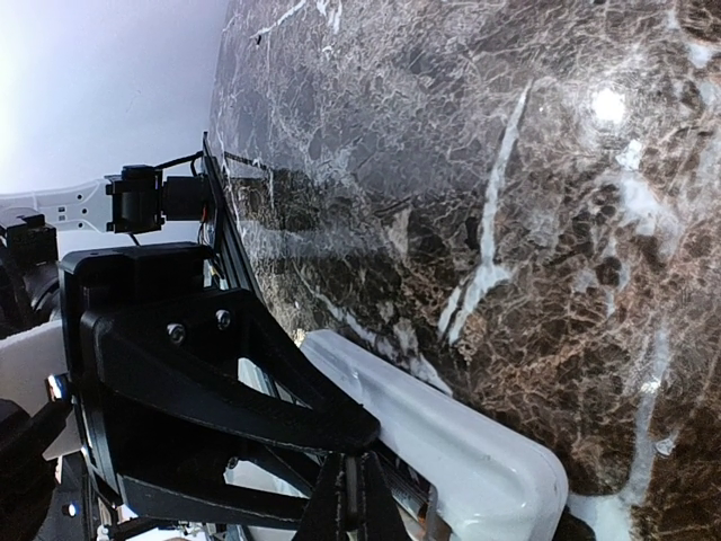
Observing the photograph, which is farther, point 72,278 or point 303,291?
point 303,291

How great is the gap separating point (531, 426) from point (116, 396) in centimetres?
11.8

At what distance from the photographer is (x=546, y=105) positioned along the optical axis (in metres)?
0.073

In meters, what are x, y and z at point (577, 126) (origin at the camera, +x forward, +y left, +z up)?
(0.067, -0.047, 0.030)

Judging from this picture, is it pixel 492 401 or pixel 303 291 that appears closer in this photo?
pixel 492 401

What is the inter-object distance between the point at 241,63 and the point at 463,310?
378 millimetres

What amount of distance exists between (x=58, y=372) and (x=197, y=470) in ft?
0.200

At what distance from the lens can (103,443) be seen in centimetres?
9.9

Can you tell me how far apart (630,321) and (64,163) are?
0.795 meters

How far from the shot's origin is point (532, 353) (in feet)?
0.266

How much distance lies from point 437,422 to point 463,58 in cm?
9.9

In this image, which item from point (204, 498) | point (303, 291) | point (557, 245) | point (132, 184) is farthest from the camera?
point (132, 184)

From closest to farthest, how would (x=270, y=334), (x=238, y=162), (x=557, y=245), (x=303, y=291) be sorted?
(x=557, y=245), (x=270, y=334), (x=303, y=291), (x=238, y=162)

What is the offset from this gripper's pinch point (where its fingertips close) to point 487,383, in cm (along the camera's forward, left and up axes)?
(0.0, -3.5, 2.3)

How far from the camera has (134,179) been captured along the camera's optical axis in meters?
0.420

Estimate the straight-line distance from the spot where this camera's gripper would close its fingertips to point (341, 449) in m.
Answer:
0.007

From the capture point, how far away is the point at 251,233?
0.310 meters

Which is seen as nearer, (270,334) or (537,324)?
(537,324)

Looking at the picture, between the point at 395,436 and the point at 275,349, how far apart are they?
0.161ft

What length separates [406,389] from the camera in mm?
110

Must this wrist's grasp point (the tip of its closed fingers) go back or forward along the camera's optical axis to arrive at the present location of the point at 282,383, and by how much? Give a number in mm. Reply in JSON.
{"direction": "forward", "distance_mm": 29}

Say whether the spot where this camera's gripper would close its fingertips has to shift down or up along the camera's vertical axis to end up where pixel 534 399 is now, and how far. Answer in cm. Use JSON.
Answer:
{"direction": "up", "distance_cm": 2.2}

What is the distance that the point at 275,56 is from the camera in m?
0.250

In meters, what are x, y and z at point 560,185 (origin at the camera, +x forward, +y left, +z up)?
(0.072, -0.045, 0.018)

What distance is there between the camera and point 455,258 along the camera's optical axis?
104 millimetres

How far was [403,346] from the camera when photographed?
127mm

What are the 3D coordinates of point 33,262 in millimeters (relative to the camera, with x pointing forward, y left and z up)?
(173, 185, 5)
